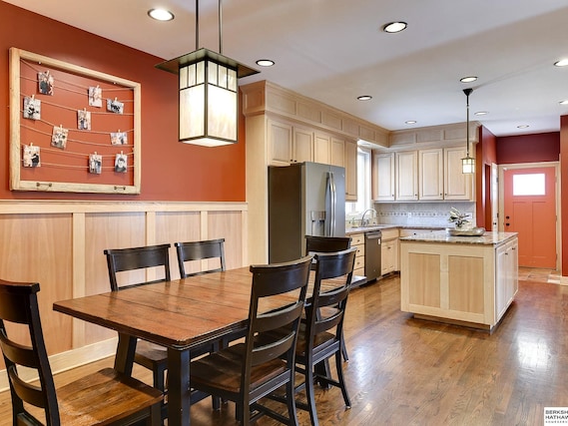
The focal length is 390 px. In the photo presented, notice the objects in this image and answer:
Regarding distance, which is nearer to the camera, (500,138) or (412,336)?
(412,336)

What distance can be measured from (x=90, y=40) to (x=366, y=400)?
3.34 meters

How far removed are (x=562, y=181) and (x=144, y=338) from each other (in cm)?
650

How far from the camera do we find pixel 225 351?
2.02 m

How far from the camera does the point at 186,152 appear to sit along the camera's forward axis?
150 inches

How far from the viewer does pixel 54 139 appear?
9.47 ft

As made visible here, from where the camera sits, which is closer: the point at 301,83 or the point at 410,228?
the point at 301,83

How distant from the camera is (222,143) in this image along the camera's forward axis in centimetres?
194

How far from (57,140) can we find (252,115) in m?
2.11

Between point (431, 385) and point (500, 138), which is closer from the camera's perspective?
point (431, 385)

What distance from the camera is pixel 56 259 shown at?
292cm

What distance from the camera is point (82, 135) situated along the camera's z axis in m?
3.05

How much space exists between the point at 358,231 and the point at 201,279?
352cm

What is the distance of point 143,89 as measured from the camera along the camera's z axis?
345cm

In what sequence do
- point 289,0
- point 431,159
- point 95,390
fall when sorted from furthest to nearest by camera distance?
point 431,159
point 289,0
point 95,390

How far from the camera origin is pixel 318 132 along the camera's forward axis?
17.4 ft

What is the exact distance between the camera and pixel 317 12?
2738 mm

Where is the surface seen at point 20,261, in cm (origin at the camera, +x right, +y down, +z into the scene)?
(-183, 34, 274)

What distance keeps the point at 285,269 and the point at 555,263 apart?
7.53 metres

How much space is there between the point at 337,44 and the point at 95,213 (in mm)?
2441

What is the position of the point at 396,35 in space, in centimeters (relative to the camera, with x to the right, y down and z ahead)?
(91, -143, 308)

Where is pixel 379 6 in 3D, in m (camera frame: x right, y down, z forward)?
(0.66, -1.43, 2.64)

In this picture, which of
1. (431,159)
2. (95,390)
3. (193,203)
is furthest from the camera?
(431,159)
